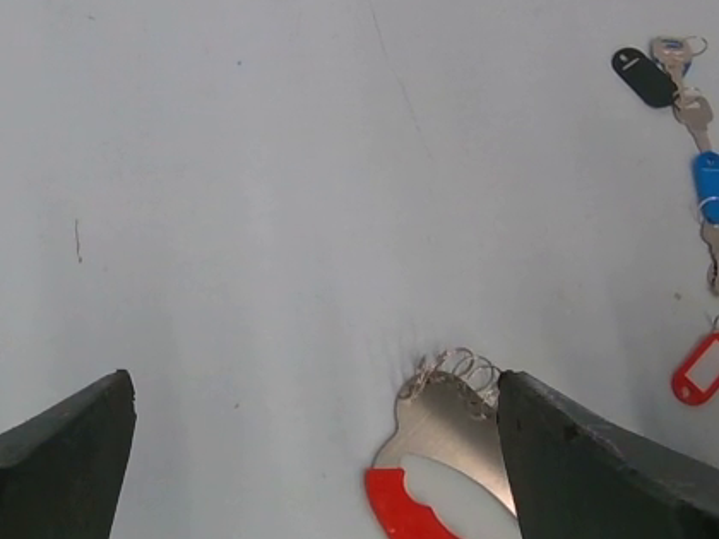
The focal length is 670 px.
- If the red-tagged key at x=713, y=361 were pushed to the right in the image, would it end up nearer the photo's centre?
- no
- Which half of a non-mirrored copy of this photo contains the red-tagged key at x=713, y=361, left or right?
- right
